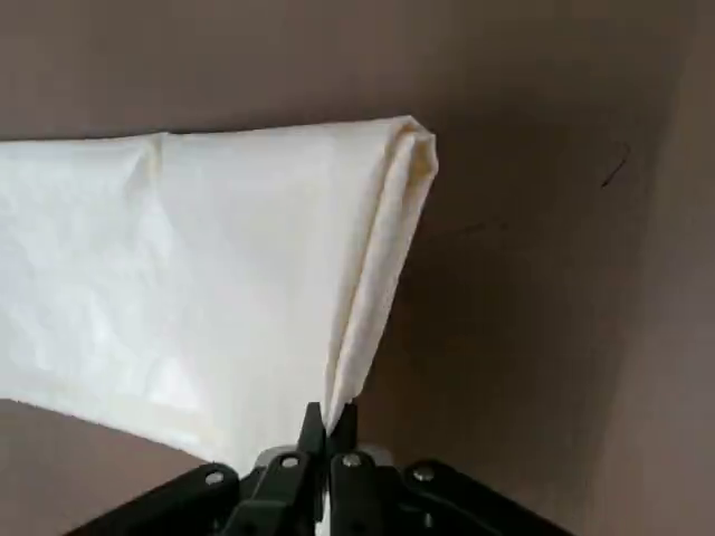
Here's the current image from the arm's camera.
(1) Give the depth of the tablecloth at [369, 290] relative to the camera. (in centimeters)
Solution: 15.5
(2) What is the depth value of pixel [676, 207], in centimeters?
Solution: 19.6
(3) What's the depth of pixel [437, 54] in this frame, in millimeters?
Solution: 217
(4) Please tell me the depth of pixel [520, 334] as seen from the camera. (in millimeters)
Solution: 236
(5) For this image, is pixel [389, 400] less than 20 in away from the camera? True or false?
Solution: True.
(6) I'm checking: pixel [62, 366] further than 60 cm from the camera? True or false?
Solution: False.
